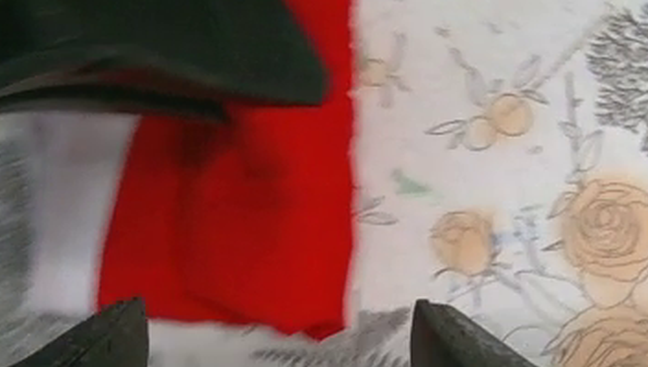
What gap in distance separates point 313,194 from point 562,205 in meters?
0.07

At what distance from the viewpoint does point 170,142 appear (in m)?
0.25

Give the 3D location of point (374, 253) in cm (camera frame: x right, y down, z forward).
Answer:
(1.5, 2.1, 23.5)

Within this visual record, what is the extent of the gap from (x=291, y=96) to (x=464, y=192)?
2.45 inches

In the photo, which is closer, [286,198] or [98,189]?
[286,198]

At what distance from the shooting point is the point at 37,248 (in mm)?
260

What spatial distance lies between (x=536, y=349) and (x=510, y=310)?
0.01 metres

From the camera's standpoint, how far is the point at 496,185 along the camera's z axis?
0.757ft

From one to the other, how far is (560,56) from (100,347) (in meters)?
0.17

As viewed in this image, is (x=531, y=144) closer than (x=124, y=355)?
No

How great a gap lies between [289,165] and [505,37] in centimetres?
7.3

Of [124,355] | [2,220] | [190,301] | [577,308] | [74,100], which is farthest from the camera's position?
[2,220]

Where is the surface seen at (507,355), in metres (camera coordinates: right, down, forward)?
(0.026, 0.025, 0.113)

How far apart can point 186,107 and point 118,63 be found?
0.05 m

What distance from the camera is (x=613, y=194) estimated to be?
0.22 meters

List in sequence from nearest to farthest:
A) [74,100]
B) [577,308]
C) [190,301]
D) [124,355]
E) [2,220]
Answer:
[124,355], [74,100], [577,308], [190,301], [2,220]

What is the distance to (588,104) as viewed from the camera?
0.23m

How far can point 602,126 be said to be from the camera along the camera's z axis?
22.7cm

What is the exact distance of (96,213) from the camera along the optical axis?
10.12 inches

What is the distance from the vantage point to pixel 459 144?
0.23 meters

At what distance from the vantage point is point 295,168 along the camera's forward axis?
236mm

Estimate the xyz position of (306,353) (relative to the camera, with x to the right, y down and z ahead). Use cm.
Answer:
(-0.5, 5.1, 23.5)

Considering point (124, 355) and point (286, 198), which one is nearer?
point (124, 355)
